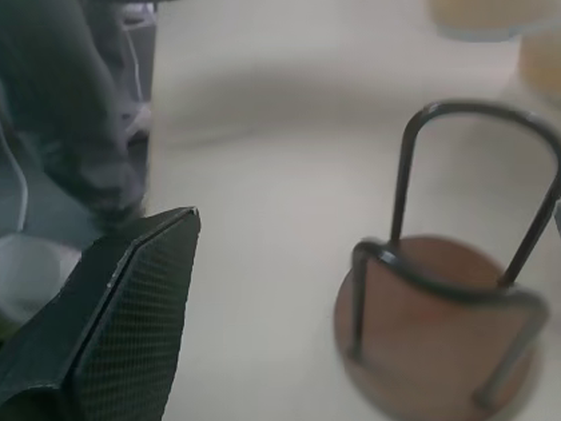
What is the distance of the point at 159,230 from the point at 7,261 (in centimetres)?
43.2

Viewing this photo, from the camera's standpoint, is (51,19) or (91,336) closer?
(91,336)

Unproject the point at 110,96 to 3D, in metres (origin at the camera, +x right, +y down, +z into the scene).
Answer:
(-0.290, -0.196, 0.918)

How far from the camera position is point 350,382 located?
270 millimetres

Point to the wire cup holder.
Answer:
(452, 322)

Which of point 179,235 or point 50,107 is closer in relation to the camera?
point 179,235

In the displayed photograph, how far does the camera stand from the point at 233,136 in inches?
14.87

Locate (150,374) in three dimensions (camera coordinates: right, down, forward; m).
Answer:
(-0.018, 0.023, 0.079)

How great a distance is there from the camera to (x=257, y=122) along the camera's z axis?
0.38 metres

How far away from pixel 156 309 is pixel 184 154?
300 millimetres

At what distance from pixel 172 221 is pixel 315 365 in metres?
0.20

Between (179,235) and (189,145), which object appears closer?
(179,235)

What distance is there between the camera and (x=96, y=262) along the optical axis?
7.5 cm

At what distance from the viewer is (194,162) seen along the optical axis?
368 millimetres

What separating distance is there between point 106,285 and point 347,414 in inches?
8.62

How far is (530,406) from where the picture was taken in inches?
9.76

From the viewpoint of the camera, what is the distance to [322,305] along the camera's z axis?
11.65 inches

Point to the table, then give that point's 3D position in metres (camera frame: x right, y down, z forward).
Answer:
[273, 122], at (-0.005, -0.064, 0.382)

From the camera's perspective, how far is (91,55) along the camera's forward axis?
84.2 centimetres
